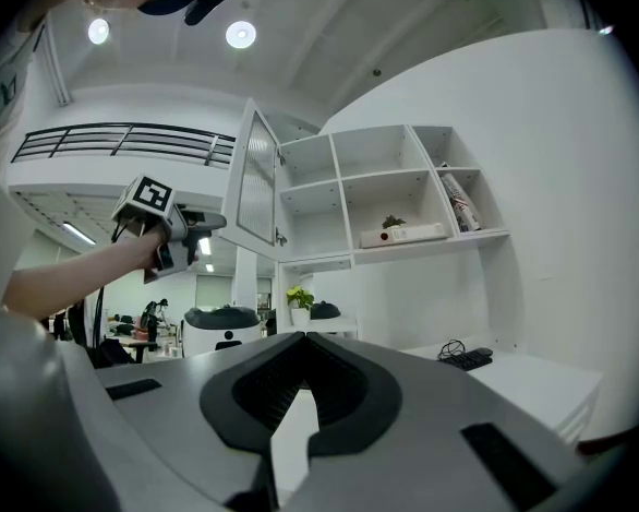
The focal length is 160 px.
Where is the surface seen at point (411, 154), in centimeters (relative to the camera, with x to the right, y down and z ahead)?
(46.1, -49.7, 68.4)

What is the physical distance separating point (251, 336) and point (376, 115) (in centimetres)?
216.7

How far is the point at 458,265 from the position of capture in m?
0.782

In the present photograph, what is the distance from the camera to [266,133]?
2.021 feet

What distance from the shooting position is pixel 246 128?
1.506 feet

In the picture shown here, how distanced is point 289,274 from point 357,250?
0.277m

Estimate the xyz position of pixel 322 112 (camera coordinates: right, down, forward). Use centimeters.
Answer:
(11.9, -363.5, 340.3)

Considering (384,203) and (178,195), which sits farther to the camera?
(178,195)

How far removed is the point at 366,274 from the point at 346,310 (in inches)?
16.84

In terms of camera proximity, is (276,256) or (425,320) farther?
(425,320)

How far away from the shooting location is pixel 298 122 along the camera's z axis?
3021mm

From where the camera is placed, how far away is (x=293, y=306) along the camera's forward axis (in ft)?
2.016

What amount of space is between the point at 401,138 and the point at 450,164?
31.5 centimetres

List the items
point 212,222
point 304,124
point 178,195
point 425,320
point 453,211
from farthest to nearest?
point 304,124, point 178,195, point 425,320, point 453,211, point 212,222

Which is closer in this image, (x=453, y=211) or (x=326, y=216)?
(x=453, y=211)

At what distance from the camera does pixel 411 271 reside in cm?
100.3

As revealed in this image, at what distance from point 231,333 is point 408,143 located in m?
1.397

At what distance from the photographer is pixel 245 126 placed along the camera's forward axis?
45.4 centimetres

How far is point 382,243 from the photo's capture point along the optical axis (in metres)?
0.542

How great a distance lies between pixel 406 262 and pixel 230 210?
1.059 m

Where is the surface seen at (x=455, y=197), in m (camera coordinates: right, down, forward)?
(0.539, -0.228, 0.532)

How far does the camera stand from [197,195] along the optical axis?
157.2 cm

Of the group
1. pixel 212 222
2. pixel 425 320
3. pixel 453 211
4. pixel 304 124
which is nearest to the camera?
pixel 212 222
